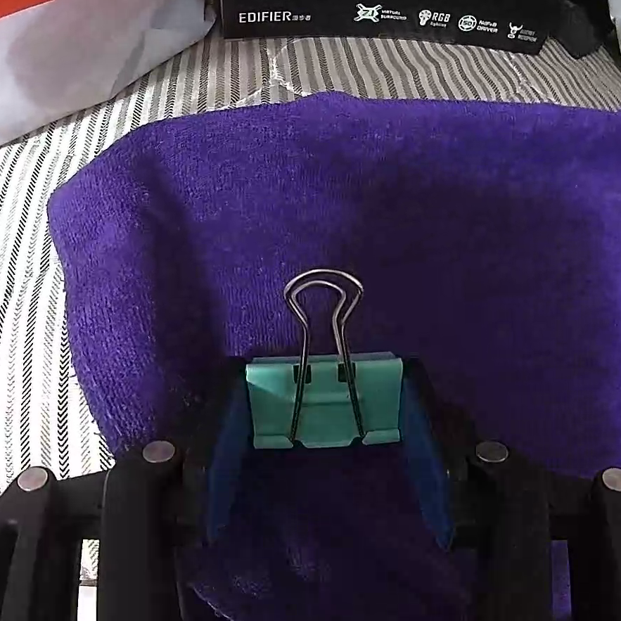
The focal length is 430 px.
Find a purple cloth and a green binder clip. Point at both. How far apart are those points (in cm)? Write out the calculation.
Purple cloth: at (520, 245), depth ≈ 15.9 cm
Green binder clip: at (348, 398), depth ≈ 11.1 cm
Difference across the image ≈ 8.3 cm
Depth difference = 15.9 - 11.1 = 4.8 cm
Total distance = √(difference across the image² + depth difference²) = √(8.3² + 4.8²) = 9.6 cm
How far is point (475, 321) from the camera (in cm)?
14.1
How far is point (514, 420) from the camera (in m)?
0.12
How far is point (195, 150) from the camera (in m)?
0.13
